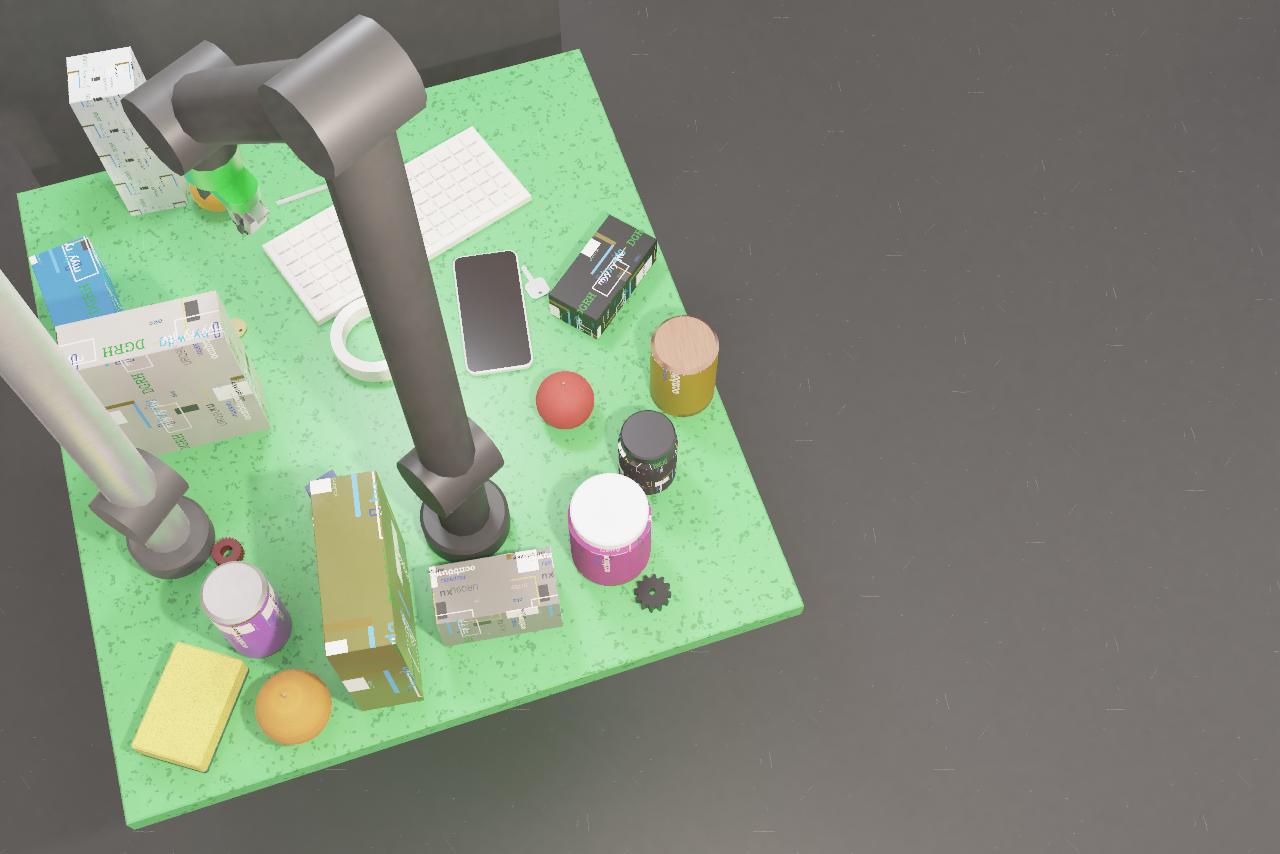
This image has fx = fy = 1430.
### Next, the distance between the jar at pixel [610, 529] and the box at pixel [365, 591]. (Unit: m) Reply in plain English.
Roughly 0.26 metres.

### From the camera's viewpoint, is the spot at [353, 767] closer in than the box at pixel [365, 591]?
no

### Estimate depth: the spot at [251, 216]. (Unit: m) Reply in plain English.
The depth is 1.28 metres.

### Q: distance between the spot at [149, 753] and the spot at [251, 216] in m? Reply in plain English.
Somewhere around 0.56 metres.

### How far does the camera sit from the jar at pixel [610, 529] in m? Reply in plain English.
It's about 1.44 metres away.

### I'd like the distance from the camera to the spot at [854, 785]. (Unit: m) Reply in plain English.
It's about 2.12 metres away.

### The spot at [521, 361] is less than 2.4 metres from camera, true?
yes

